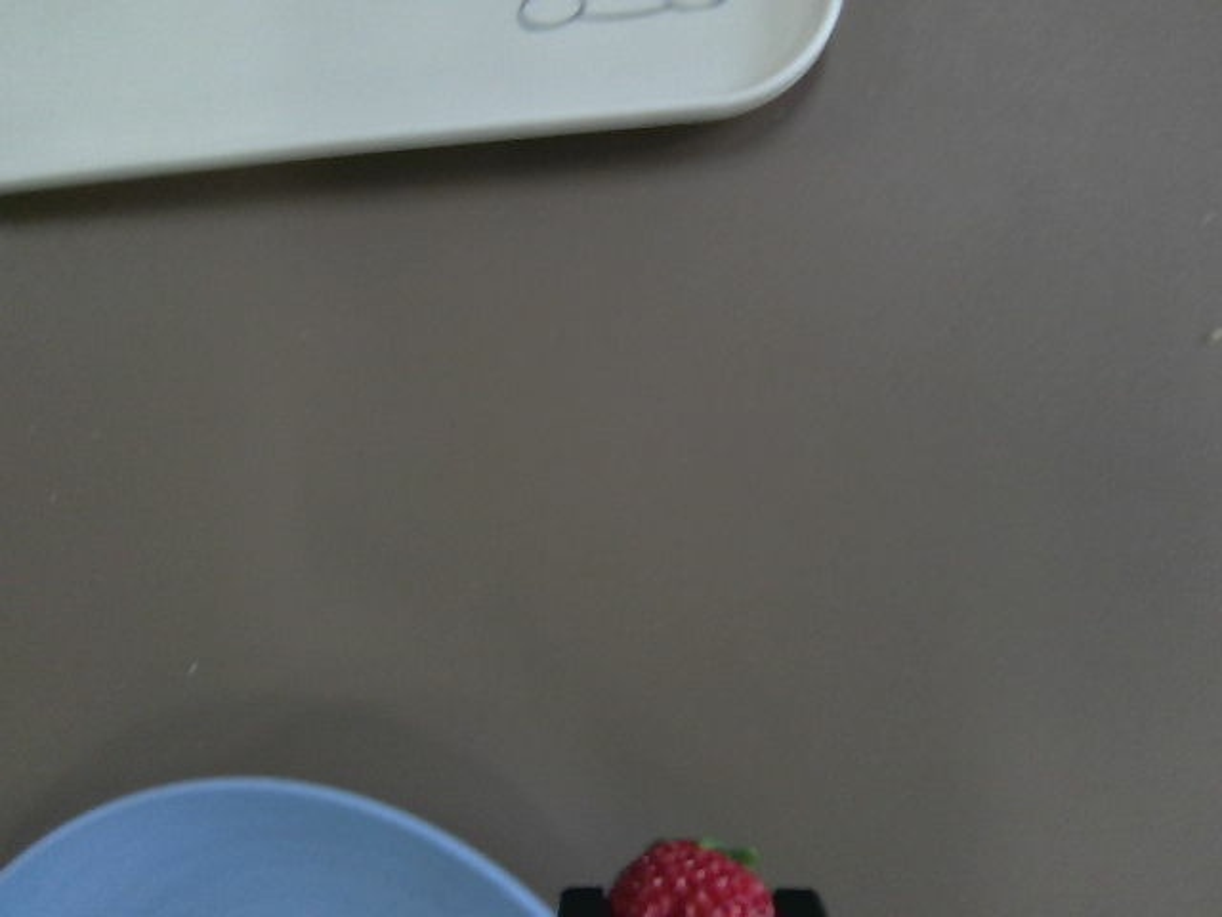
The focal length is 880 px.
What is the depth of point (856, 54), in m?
0.236
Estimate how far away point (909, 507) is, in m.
0.221
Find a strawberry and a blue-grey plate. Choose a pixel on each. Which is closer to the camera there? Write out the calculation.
Strawberry: pixel (680, 877), depth ≈ 13.3 cm
Blue-grey plate: pixel (235, 845), depth ≈ 23.3 cm
Comparison: 13.3 < 23.3
Closer: strawberry
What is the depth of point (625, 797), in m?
0.227
